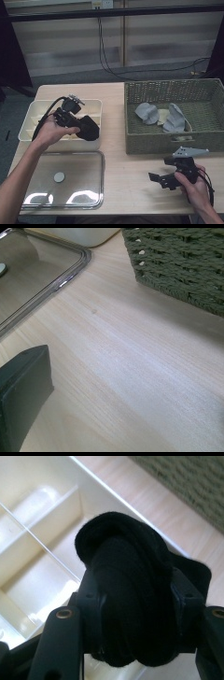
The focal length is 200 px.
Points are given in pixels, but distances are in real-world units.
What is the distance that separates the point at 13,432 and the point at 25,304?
207 millimetres

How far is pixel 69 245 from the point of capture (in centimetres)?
30.0

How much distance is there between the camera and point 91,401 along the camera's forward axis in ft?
0.479

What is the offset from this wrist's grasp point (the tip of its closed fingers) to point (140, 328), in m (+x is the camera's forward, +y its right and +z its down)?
(0.056, 0.008, -0.016)

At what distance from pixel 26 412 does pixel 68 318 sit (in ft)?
0.473

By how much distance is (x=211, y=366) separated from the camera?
0.129 m

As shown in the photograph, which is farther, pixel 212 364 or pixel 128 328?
pixel 128 328

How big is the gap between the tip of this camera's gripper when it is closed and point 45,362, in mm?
50

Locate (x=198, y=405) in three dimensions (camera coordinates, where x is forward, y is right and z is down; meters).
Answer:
(0.118, 0.052, 0.039)

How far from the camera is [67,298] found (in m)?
0.229

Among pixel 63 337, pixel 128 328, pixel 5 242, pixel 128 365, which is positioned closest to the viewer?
pixel 128 365

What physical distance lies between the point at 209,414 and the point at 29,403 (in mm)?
96

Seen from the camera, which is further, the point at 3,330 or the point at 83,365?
the point at 3,330

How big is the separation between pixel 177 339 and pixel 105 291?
98 millimetres

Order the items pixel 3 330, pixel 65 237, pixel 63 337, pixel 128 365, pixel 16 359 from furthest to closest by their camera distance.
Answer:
1. pixel 65 237
2. pixel 3 330
3. pixel 63 337
4. pixel 128 365
5. pixel 16 359

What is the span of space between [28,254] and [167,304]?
26.9 cm

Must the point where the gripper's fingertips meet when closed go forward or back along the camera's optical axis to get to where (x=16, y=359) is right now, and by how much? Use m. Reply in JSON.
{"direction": "back", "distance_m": 0.031}

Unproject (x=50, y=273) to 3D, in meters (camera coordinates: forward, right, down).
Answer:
(0.274, -0.082, -0.089)

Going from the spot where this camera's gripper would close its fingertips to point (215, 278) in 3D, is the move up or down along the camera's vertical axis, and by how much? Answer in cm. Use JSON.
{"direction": "up", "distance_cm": 4.6}

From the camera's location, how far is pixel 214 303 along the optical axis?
14.1cm

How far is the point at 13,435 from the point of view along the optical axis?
0.066m

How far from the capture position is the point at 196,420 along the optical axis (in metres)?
0.114

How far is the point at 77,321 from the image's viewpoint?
0.201 meters

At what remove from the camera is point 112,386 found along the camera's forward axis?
0.481 ft

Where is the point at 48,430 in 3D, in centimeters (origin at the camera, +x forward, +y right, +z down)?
(14.6, -4.5, 6.4)

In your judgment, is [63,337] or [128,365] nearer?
[128,365]

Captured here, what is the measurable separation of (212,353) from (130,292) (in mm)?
99
